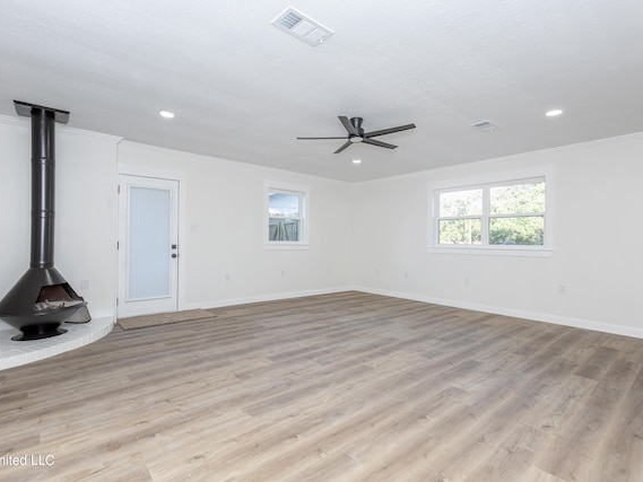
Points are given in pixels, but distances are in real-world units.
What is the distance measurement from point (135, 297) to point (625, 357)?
6.19 meters

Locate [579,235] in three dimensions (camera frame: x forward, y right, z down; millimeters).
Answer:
(4900, 3664, -81)

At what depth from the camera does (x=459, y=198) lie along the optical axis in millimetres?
6359

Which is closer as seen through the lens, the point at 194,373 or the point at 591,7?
the point at 591,7

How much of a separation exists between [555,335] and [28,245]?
6693mm

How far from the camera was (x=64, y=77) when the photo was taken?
9.75 ft

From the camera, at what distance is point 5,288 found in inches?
158

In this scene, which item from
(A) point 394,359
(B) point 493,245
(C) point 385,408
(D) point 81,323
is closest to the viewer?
(C) point 385,408

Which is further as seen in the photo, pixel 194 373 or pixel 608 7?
pixel 194 373

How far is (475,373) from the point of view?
10.2 feet

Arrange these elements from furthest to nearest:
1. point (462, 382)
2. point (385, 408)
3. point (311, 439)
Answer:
point (462, 382) → point (385, 408) → point (311, 439)

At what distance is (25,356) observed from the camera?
3152 mm

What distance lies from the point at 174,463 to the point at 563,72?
390 centimetres

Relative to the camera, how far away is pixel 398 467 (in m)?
1.80

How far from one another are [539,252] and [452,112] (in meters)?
2.92

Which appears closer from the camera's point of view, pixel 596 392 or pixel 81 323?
pixel 596 392

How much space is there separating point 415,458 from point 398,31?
265cm

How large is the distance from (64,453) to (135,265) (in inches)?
143

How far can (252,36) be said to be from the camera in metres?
2.37

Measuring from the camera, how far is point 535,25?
2238 mm

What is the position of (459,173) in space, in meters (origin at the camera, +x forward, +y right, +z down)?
(6.19, 2.49, -1.22)

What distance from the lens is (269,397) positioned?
101 inches

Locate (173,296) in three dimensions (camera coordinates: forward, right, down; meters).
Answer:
(5.45, -2.38, 0.89)
